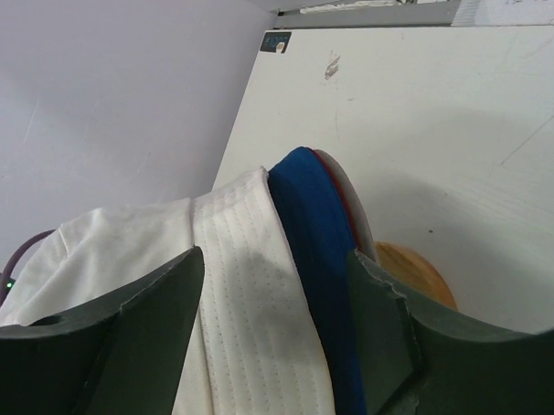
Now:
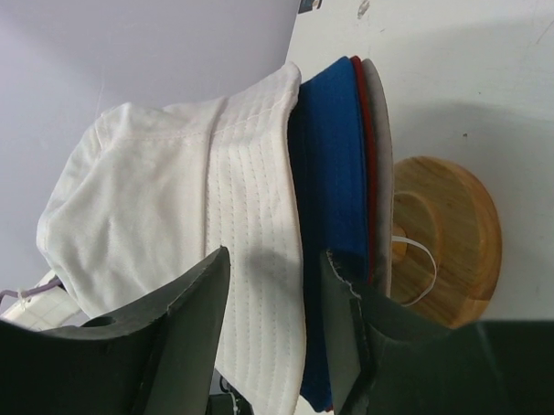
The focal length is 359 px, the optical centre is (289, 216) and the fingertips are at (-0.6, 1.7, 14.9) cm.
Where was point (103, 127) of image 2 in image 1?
[70, 232]
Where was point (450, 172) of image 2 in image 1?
[415, 267]
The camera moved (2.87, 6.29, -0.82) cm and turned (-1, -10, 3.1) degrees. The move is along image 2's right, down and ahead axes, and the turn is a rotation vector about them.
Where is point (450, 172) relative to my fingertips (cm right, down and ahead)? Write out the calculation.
Same point in image 1: (415, 267)
Lens distortion: small
Corrected for the turn = (415, 267) rotated by (1, 10, -3.1) degrees = (493, 255)
Parallax in y = 255 − 172 = 83 px
Pixels from centre = 255 − 216 = 39 px
Depth = (focal length × move down − pixels from centre × move ahead) ÷ parallax = (359 × 6.29 − 39 × (-0.82)) ÷ 83 = (2258.11 − (-31.98)) ÷ 83 = 2290.09 ÷ 83 = 27.6 cm
Right of the camera = (x − centre x) × depth ÷ focal length = (450 − 289) × 27.6 ÷ 359 = 12.4 cm
Down from the camera = (y − centre y) × depth ÷ focal length = (172 − 216) × 27.6 ÷ 359 = -3.4 cm
From the fingertips = (right, down, depth) − fingertips = (12.4, -3.4, 27.6) − (-0.6, 1.7, 14.9) = (13.0, -5.1, 12.7) cm
If I closed now, would that point be between the fingertips? no
